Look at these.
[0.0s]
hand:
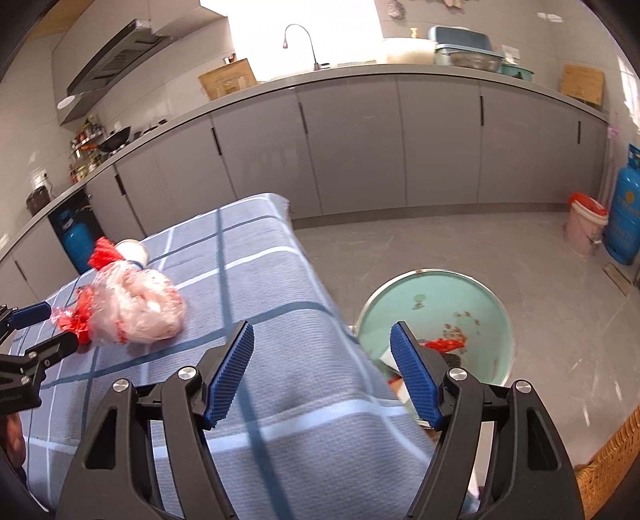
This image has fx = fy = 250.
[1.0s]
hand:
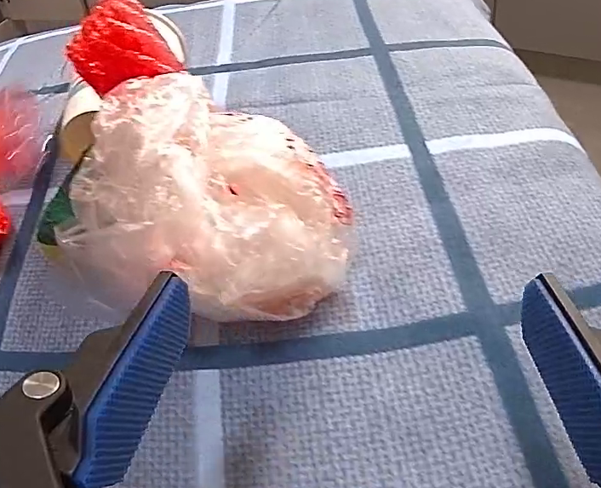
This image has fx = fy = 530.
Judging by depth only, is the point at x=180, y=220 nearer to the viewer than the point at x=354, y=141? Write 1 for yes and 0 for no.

1

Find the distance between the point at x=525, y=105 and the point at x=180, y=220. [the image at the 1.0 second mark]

Roughly 214mm.

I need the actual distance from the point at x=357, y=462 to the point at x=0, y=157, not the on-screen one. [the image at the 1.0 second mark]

That's roughly 229mm.

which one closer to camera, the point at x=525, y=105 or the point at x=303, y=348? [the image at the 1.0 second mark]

It's the point at x=303, y=348.

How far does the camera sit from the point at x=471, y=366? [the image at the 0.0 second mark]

Looks like 333mm.

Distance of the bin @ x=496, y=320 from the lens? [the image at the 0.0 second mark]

Looks like 275mm.

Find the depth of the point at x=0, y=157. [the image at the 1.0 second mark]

Looks like 249mm.

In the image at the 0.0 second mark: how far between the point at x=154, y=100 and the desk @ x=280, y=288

They're about 2084mm apart.

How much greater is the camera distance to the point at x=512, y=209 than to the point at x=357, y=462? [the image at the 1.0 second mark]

Something like 61mm.

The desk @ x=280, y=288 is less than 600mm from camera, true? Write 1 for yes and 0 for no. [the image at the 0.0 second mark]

1

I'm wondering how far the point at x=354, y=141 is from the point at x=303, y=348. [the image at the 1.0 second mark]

approx 122mm

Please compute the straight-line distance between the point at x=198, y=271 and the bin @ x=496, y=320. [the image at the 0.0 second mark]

approx 414mm

